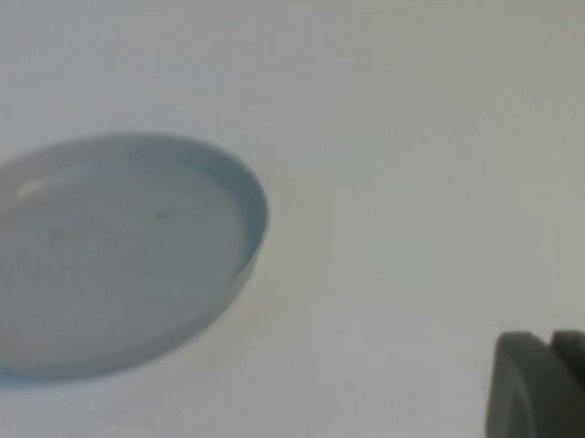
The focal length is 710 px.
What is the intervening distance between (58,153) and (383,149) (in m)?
0.192

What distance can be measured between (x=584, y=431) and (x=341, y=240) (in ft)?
0.922

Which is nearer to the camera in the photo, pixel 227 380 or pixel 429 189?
pixel 227 380

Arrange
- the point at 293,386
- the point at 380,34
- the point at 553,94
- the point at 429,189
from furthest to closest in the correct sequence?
the point at 380,34
the point at 553,94
the point at 429,189
the point at 293,386

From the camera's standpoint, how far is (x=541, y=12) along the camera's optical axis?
58.9 cm

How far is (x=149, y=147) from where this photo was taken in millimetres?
418

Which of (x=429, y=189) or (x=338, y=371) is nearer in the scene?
(x=338, y=371)

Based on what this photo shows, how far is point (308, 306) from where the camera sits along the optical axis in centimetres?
32.7

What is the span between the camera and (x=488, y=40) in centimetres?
54.9

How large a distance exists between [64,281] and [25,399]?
7.0cm

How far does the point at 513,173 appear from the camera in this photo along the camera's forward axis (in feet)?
1.338

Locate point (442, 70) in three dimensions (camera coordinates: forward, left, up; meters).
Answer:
(0.512, -0.105, 0.104)

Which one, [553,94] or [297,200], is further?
[553,94]

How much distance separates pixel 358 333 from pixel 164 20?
1.262 ft

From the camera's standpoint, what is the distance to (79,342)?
0.310 meters

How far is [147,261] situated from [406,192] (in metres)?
0.147

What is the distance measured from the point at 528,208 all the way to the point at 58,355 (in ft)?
0.808

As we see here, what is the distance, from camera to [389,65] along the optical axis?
520 mm

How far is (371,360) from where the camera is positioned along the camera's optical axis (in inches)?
11.85

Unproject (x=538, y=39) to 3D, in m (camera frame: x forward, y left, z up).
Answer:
(0.546, -0.182, 0.133)

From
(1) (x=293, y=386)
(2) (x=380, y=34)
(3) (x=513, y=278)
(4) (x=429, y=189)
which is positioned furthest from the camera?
(2) (x=380, y=34)

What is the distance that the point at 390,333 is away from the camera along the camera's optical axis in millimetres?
313

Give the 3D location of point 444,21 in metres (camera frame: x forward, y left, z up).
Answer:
(0.581, -0.120, 0.156)
